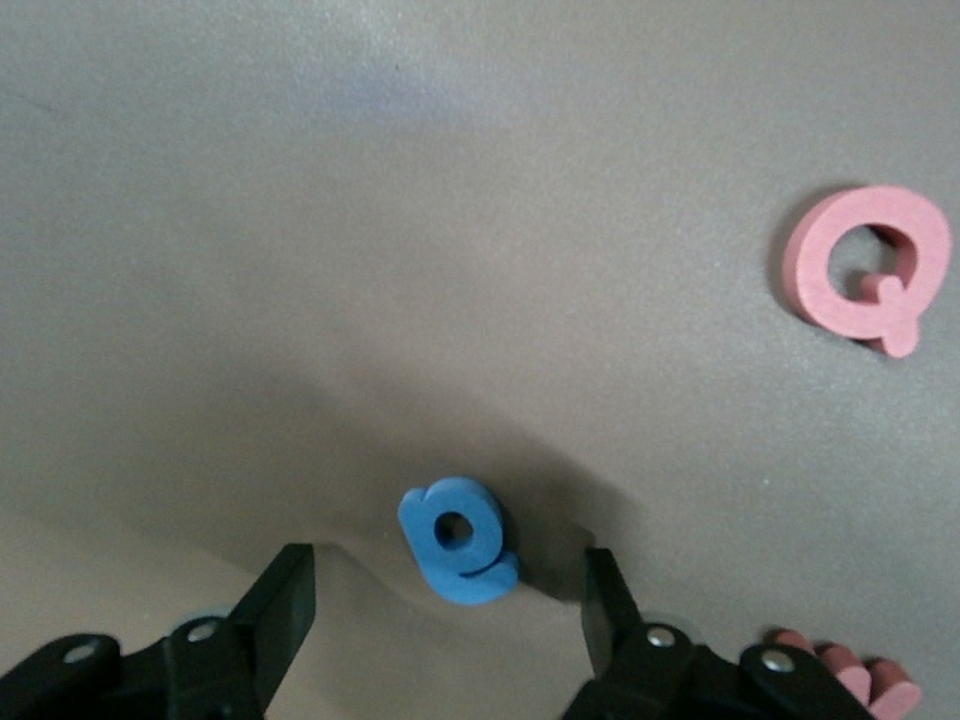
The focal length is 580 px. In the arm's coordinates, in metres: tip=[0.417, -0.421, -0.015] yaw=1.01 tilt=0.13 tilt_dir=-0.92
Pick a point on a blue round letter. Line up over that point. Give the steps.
Blue round letter: at (458, 539)
Going straight down, the gripper lands at: (448, 586)
Gap right in the picture ≈ 0.004 m
Gap up in the picture ≈ 0.020 m
Picture right, in the arm's axes = (cos(yaw), sin(yaw)) = (cos(1.01), sin(1.01)) = (0.532, 0.847)
Picture up, in the arm's axes = (-sin(yaw), cos(yaw)) = (-0.847, 0.532)
Move = gap right · picture right + gap up · picture up = 0.004 · (0.532, 0.847) + 0.020 · (-0.847, 0.532) = (-0.015, 0.014) m
Target = tip + move = (0.417, -0.421) + (-0.015, 0.014) = (0.402, -0.407) m
Distance to move = √((-0.015)² + 0.014²) = 0.021 m
Lined up before moving (within 0.02 m)? 0.021 ≥ 0.02, so no
